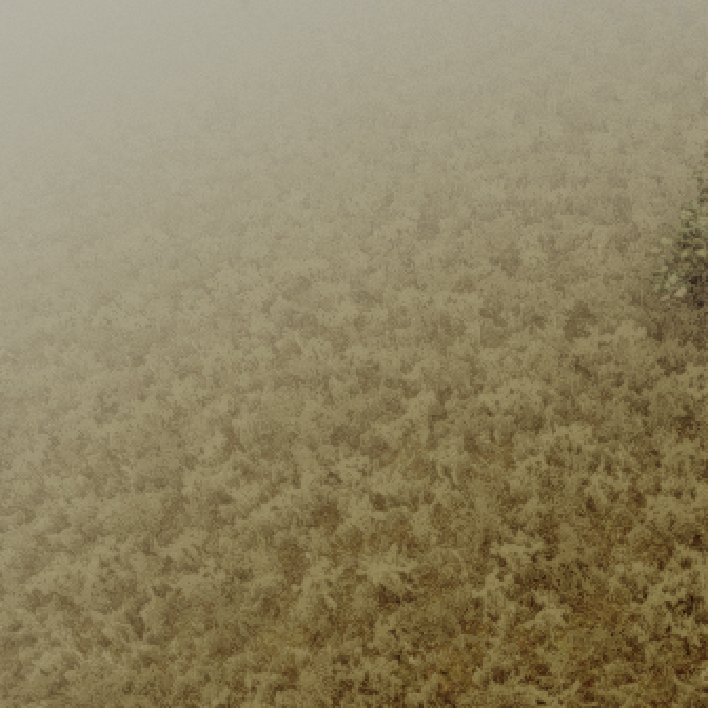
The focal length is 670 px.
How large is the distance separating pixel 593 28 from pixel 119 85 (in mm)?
15700

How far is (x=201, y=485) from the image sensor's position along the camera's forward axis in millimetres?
9267

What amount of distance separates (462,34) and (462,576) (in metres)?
18.2

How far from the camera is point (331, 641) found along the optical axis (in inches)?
275

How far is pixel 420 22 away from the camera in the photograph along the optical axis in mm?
22600

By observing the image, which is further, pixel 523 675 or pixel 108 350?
pixel 108 350

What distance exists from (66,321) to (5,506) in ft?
15.7

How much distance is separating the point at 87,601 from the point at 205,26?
25.0m

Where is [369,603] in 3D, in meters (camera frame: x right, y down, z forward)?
(0.21, 2.64, 7.24)

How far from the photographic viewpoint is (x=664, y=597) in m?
6.09

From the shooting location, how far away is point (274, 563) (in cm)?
817

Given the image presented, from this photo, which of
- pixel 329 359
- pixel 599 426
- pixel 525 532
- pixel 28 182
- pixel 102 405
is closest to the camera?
pixel 525 532

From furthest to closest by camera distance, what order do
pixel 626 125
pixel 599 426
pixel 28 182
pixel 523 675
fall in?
pixel 28 182 > pixel 626 125 > pixel 599 426 > pixel 523 675

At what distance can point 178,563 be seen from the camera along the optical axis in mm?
8505

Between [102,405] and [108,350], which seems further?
[108,350]

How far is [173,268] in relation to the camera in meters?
14.4

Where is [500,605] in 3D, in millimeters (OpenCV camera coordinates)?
(1550, 2616, 6915)

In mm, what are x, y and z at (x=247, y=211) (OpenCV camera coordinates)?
(-2191, -3066, 14849)

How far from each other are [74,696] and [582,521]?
5609mm

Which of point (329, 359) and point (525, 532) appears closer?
point (525, 532)

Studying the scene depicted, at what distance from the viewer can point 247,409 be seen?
10546mm

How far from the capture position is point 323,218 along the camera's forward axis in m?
13.8

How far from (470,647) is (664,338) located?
5108 millimetres
